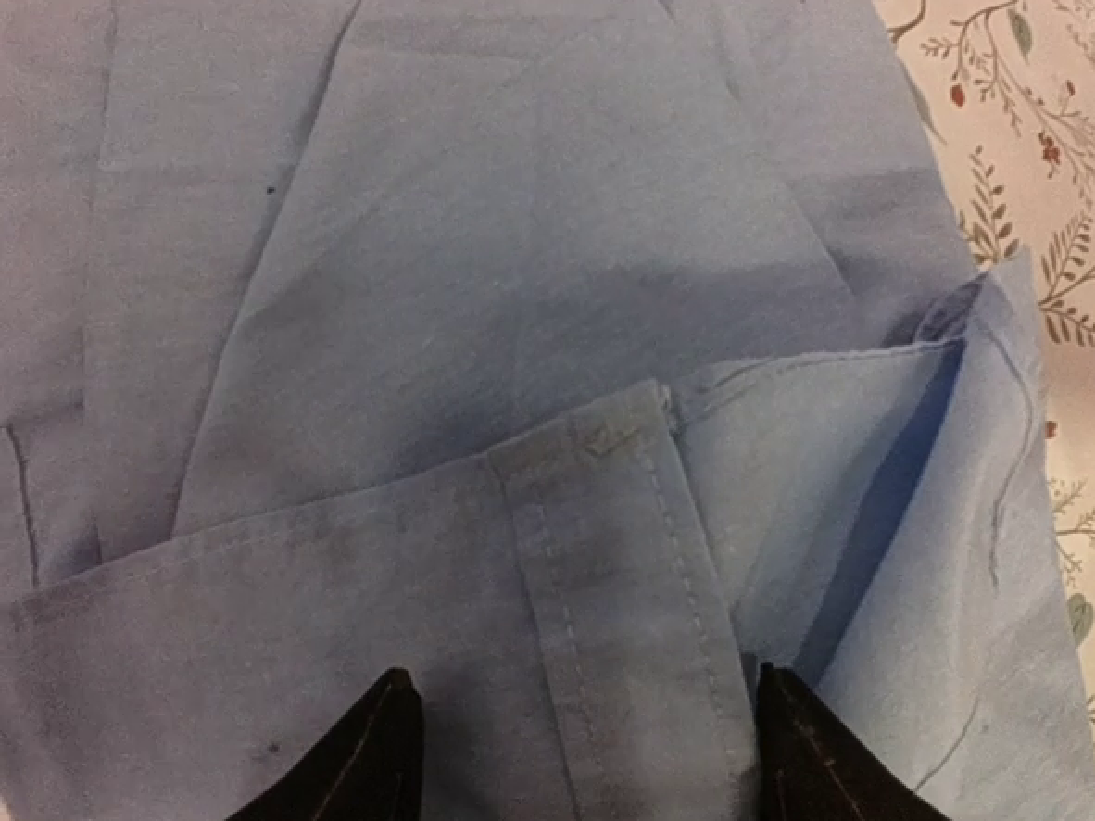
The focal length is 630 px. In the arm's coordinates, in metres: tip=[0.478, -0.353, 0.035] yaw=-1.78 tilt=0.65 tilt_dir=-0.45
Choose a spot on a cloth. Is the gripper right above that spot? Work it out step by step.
Cloth: at (434, 264)
Spot straight below the gripper: (588, 700)
Gap right in the picture ≈ -0.027 m
Gap up in the picture ≈ 0.078 m
Picture right, in the arm's axes = (cos(yaw), sin(yaw)) = (cos(-1.78), sin(-1.78)) = (-0.208, -0.978)
Picture up, in the arm's axes = (-sin(yaw), cos(yaw)) = (0.978, -0.208)
Move = gap right × picture right + gap up × picture up = -0.027 × (-0.208, -0.978) + 0.078 × (0.978, -0.208) = (0.082, 0.010) m
Target = tip + move = (0.478, -0.353) + (0.082, 0.010) = (0.560, -0.343) m
Length of the move = √(0.082² + 0.010²) = 0.083 m
Lined up (within 0.02 m)? 0.083 ≥ 0.02, so no
